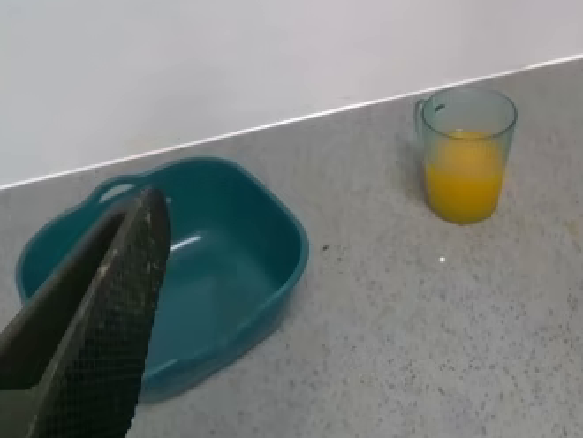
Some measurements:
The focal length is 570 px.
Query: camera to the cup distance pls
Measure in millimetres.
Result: 494 mm
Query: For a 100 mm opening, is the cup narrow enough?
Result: yes
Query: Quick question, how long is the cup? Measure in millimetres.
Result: 129 mm
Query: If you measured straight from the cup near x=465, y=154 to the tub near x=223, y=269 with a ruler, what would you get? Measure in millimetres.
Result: 249 mm
